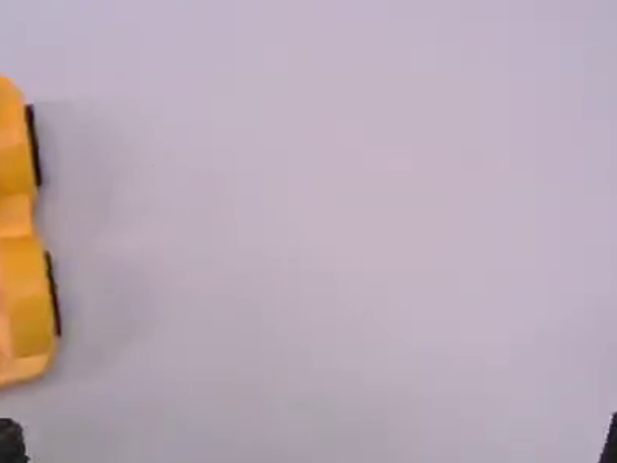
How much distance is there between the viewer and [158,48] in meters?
0.232

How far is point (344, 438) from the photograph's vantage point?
0.716 ft

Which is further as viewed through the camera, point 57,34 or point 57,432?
point 57,34

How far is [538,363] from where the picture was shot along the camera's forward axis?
0.259 meters

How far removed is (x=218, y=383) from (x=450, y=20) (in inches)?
8.00

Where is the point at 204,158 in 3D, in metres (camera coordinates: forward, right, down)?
(0.227, -0.039, -0.027)

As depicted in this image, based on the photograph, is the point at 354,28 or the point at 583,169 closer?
the point at 354,28

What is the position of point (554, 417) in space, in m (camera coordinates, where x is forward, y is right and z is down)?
(0.254, 0.104, 0.078)

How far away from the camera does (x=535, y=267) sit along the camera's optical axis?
10.71 inches

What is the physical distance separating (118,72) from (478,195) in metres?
0.160

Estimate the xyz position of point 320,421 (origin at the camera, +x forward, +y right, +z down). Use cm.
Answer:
(21.7, 0.4, 6.8)

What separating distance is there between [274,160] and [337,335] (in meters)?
0.072

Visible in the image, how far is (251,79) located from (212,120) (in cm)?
2.5

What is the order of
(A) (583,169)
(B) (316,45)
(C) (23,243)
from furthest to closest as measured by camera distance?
(A) (583,169) → (B) (316,45) → (C) (23,243)

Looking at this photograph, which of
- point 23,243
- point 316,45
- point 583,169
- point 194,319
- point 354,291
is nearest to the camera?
point 23,243

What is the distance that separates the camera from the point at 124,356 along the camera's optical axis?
0.199m

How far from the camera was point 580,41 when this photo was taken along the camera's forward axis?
327 millimetres

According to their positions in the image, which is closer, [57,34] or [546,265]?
[57,34]

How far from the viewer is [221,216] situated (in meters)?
0.224

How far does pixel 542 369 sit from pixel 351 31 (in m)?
0.169

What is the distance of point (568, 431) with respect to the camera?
25.5 centimetres

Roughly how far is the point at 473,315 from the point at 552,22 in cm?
17.4

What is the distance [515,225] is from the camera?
0.275m
